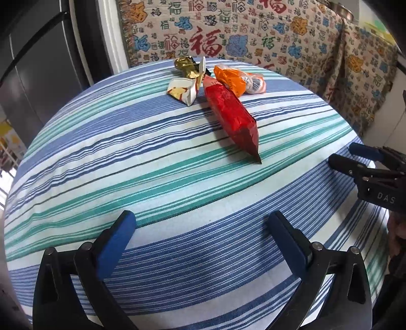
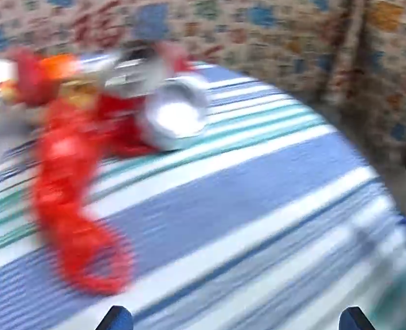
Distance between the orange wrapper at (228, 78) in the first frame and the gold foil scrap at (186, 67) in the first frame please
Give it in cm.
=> around 11.8 centimetres
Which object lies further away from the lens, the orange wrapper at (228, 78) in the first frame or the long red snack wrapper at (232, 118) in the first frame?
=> the orange wrapper
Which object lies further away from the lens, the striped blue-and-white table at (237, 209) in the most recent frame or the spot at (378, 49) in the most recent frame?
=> the spot at (378, 49) in the most recent frame
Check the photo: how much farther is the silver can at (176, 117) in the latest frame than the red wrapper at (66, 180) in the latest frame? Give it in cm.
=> around 6.4 centimetres
